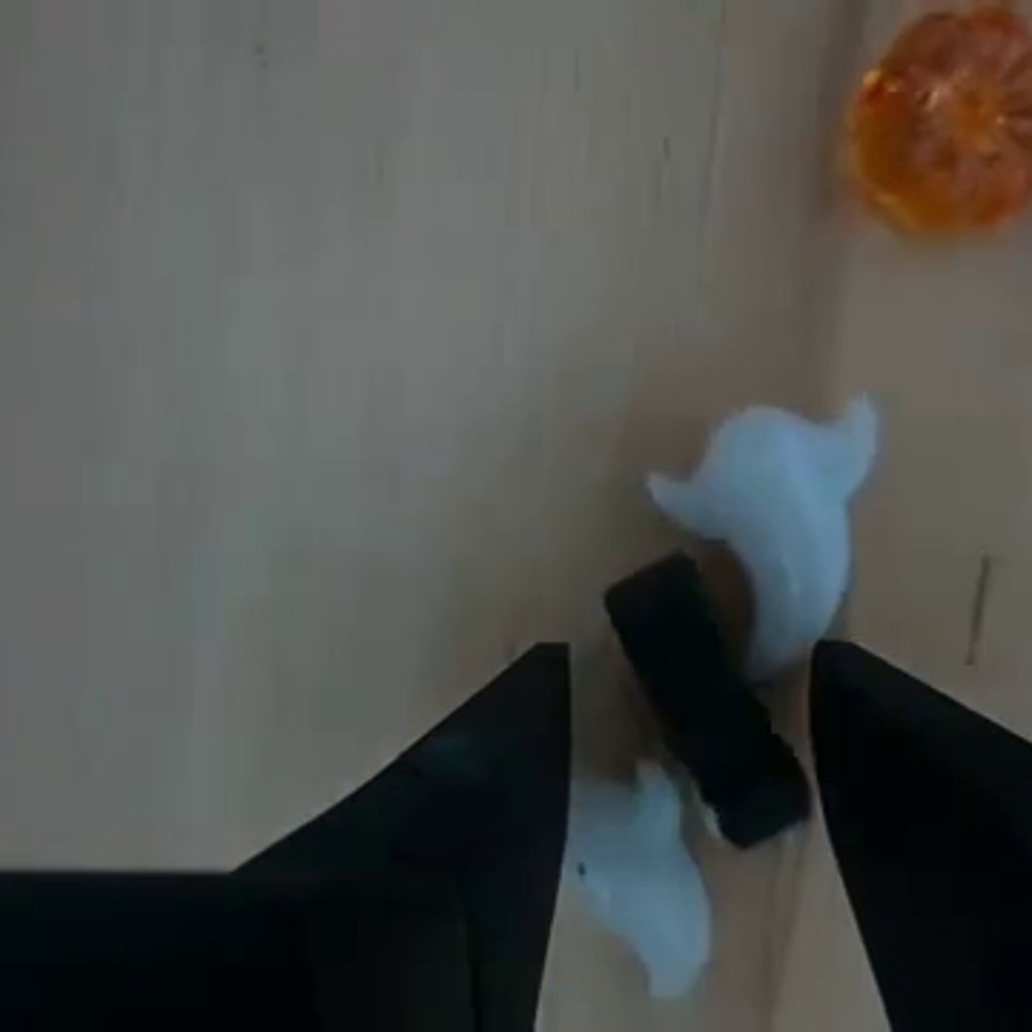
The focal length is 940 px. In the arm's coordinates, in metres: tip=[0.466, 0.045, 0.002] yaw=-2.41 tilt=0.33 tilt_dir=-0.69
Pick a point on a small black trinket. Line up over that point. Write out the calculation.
Small black trinket: at (706, 703)
Spot straight below the gripper: (684, 679)
Error right in the picture ≈ 0.001 m
Error up in the picture ≈ -0.001 m
Picture right, in the arm's axes = (cos(yaw), sin(yaw)) = (cos(-2.41), sin(-2.41)) = (-0.744, -0.668)
Picture up, in the arm's axes = (-sin(yaw), cos(yaw)) = (0.668, -0.744)
Move = error right × picture right + error up × picture up = 0.001 × (-0.744, -0.668) + (-0.001) × (0.668, -0.744) = (-0.001, 0.000) m
Target = tip + move = (0.466, 0.045) + (-0.001, 0.000) = (0.465, 0.045) m
Distance to move = √((-0.001)² + 0.000²) = 0.001 m
Lined up before the move (within 0.02 m)? 0.001 < 0.02, so yes
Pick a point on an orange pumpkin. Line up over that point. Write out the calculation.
Orange pumpkin: at (956, 116)
Spot straight below the gripper: (684, 679)
Error right in the picture ≈ 0.028 m
Error up in the picture ≈ 0.063 m
Picture right, in the arm's axes = (cos(yaw), sin(yaw)) = (cos(-2.41), sin(-2.41)) = (-0.744, -0.668)
Picture up, in the arm's axes = (-sin(yaw), cos(yaw)) = (0.668, -0.744)
Move = error right × picture right + error up × picture up = 0.028 × (-0.744, -0.668) + 0.063 × (0.668, -0.744) = (0.021, -0.066) m
Target = tip + move = (0.466, 0.045) + (0.021, -0.066) = (0.487, -0.021) m
Distance to move = √(0.021² + (-0.066)²) = 0.069 m
Lined up before the move (within 0.02 m)? 0.069 ≥ 0.02, so no
